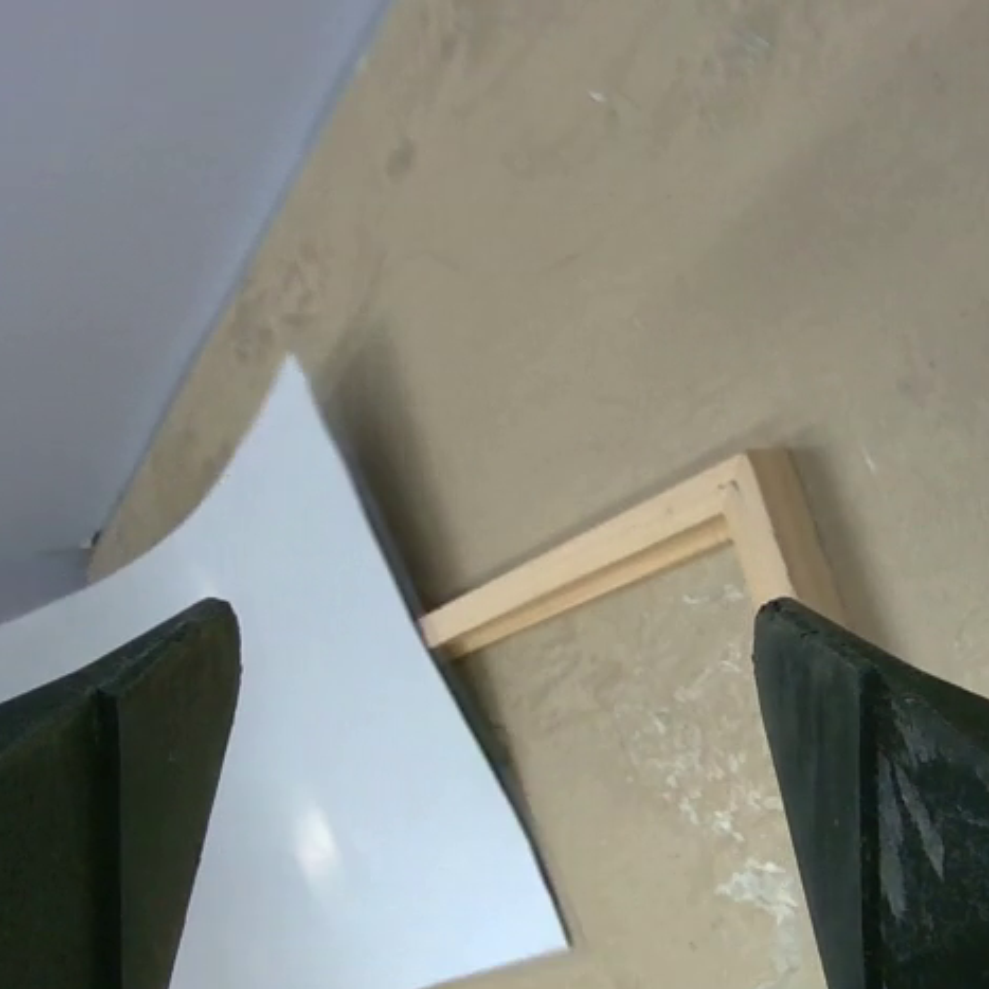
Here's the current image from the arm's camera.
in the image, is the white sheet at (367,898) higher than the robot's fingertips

No.

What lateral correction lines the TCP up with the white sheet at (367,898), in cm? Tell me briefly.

Close to 7 cm left.

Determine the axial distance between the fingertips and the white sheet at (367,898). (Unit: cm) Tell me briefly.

Roughly 7 cm ahead of the tips.

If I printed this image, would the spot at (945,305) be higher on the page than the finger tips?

Yes.

